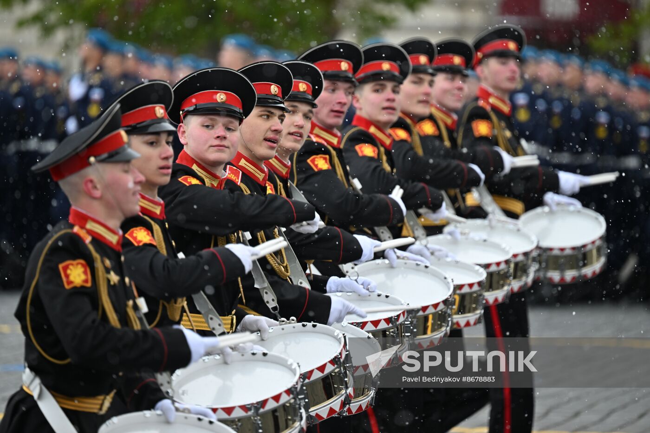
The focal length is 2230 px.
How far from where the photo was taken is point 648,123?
28750mm

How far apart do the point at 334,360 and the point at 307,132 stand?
287 cm

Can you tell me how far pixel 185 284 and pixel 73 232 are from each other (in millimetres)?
809

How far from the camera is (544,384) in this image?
17.1 m

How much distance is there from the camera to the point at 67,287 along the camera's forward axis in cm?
709

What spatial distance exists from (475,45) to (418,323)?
7276 millimetres

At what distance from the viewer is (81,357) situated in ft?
22.9

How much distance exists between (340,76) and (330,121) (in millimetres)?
467

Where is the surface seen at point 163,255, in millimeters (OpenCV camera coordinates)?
(-584, 142, 8062)

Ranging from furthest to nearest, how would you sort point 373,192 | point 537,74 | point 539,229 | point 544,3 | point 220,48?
point 544,3 → point 220,48 → point 537,74 → point 539,229 → point 373,192

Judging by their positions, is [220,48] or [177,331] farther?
[220,48]

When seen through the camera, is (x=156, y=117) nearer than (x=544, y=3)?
Yes

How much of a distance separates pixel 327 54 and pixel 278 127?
106 inches

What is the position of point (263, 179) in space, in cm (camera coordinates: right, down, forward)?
(-28, -17, 1040)

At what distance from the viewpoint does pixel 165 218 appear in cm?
896

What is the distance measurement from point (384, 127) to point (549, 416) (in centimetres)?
281

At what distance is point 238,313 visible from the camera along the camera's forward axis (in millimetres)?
9805

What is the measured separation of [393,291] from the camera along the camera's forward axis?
37.8 feet

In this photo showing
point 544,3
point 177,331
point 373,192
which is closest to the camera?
point 177,331

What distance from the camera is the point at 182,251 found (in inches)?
367

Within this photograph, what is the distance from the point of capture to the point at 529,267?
14.0m

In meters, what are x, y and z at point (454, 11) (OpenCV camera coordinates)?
(3.46, -5.47, 59.56)
